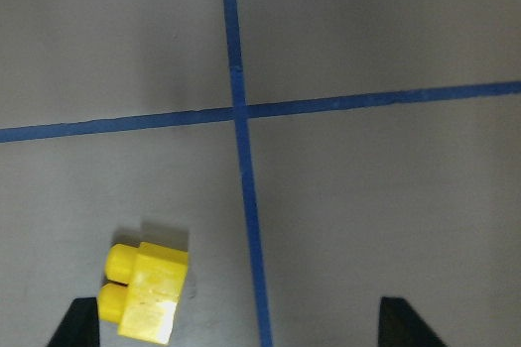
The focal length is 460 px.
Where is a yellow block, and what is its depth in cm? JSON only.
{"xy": [154, 271], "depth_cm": 31.5}
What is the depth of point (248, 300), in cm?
33.7
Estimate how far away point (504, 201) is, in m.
0.337
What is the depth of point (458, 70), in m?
0.325
